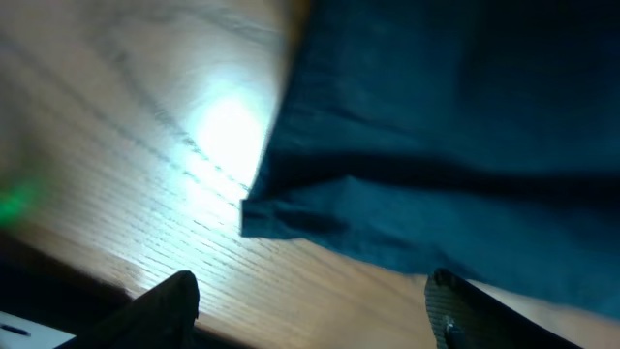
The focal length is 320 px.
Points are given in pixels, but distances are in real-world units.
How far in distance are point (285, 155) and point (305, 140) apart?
13mm

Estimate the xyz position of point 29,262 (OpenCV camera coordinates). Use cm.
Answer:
(-17.5, 5.4, 19.2)

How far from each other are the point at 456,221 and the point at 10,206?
0.242 meters

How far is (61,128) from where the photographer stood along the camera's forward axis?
0.476 feet

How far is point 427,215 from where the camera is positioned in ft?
0.546

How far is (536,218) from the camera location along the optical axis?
6.60 inches

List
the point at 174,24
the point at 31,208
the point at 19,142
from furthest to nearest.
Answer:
the point at 31,208 > the point at 19,142 > the point at 174,24

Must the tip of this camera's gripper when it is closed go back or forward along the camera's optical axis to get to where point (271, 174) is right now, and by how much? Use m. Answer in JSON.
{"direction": "forward", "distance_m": 0.062}

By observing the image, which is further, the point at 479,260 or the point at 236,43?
the point at 479,260

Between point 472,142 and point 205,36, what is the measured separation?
0.126 meters

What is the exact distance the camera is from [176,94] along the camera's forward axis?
136 millimetres

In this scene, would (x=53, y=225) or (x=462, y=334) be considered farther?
(x=53, y=225)

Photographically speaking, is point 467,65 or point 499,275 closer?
point 467,65

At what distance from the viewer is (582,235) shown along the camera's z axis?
6.86 inches

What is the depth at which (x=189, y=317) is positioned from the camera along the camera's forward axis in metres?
0.091

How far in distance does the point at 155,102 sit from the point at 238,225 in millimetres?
76

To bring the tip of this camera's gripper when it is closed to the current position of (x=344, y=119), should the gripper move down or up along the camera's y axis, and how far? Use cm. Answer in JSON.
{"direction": "up", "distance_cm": 5.9}

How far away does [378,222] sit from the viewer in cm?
16.9

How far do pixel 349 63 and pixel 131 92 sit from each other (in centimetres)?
9.5

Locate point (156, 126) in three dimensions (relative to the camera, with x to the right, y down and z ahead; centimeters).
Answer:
(-7.2, -2.2, 14.4)

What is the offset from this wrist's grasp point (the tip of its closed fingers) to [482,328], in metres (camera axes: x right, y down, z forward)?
(0.037, -0.001, -0.028)

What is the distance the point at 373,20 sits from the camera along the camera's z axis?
121mm

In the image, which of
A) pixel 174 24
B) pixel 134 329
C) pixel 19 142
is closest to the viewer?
pixel 134 329

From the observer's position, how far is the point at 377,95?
0.136 meters

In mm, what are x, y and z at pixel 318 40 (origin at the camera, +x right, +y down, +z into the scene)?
(2, -53, 124)

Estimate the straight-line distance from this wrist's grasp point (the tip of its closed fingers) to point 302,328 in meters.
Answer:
0.150

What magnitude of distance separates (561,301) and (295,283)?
0.570 feet
